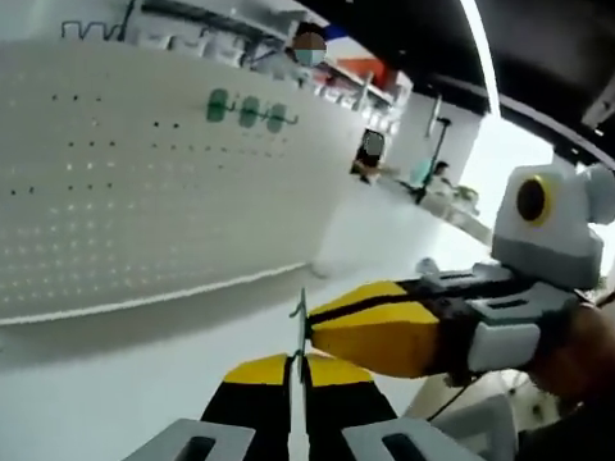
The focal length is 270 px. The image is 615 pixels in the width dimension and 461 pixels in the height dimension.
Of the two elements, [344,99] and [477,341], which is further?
[344,99]

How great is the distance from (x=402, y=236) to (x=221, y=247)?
2.896ft

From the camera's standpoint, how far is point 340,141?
0.519m

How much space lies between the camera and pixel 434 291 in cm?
12.4

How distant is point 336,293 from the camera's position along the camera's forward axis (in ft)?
1.938

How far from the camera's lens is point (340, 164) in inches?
21.94

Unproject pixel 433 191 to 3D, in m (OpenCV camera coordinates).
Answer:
(1.664, -0.505, 3.288)

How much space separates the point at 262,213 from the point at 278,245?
0.341 feet

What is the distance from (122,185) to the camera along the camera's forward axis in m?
0.268

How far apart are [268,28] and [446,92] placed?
14.325 feet

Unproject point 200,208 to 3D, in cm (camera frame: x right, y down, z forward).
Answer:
(-15.4, -3.2, 37.0)

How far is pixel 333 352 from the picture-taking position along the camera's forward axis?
97 millimetres

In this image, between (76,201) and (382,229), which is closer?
(76,201)

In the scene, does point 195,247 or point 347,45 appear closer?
point 195,247

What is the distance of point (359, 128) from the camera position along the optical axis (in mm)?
541

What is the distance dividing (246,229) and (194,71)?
10.88 inches

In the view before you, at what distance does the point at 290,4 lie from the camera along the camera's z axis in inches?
96.58
